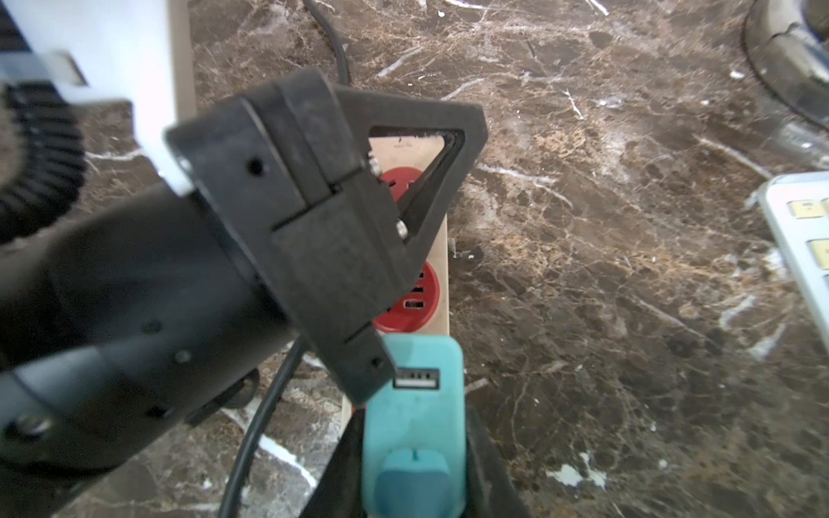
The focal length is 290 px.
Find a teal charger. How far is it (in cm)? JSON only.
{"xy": [416, 416], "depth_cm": 7.3}
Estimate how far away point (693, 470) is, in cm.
12.5
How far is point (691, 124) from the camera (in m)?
0.180
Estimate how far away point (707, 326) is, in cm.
14.2
